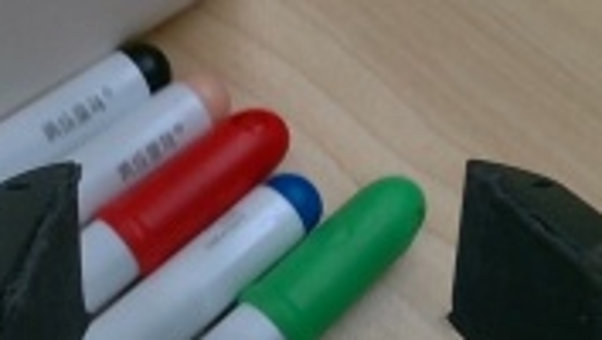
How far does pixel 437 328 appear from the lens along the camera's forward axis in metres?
0.16

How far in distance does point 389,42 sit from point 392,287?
0.229ft

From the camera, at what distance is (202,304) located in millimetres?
142

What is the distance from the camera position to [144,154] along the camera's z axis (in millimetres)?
155

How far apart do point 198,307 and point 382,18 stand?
0.10 m

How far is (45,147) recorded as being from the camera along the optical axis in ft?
0.50

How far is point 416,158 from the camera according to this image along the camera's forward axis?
18.5 centimetres

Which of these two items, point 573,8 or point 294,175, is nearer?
point 294,175

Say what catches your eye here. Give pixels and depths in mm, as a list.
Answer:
- green marker [287,300]: 143 mm
- blue marker [209,266]: 145 mm

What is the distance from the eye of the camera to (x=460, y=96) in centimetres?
19.7

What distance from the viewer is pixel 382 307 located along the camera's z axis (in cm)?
16.4

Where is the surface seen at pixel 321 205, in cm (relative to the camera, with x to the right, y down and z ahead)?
(0.4, 0.8, 16.2)

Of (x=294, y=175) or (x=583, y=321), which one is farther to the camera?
(x=294, y=175)

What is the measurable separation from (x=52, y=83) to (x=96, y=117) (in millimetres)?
12

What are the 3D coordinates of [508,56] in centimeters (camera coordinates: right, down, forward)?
(5.5, -3.1, 20.8)

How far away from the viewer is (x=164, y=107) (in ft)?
0.53
